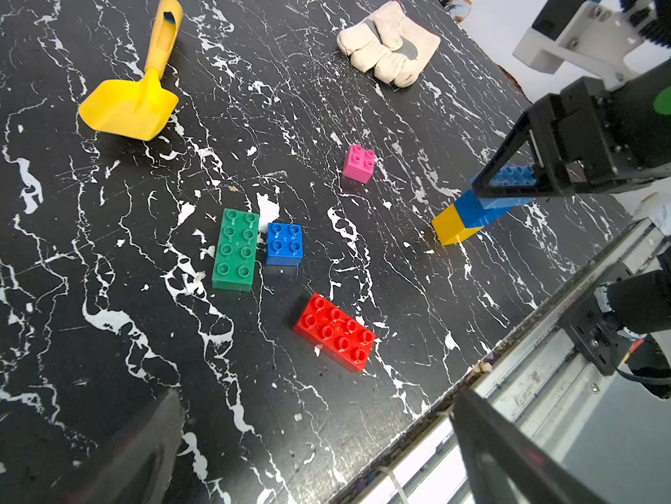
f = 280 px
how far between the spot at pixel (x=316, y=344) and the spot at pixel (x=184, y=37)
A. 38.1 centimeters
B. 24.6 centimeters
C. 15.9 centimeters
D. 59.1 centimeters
A.
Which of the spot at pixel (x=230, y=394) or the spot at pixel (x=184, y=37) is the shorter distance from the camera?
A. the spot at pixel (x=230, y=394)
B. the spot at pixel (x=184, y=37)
A.
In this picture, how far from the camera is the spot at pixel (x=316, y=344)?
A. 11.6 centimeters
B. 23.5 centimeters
B.
